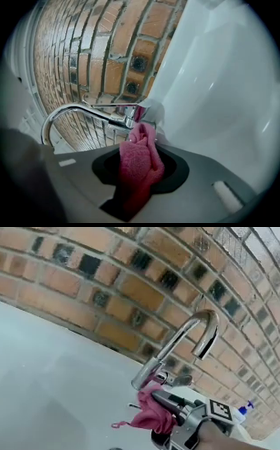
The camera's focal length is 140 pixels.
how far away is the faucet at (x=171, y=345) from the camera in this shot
0.32 meters
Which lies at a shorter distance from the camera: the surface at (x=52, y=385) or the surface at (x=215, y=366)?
the surface at (x=52, y=385)
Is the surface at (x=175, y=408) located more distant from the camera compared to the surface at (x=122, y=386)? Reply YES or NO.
NO
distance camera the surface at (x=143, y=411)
0.25 meters
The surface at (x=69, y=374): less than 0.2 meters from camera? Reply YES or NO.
NO
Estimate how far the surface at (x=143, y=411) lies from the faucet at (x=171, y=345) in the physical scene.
0.16 meters
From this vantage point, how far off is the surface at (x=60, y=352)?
0.33 meters
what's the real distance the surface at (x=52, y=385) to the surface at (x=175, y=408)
0.28 meters
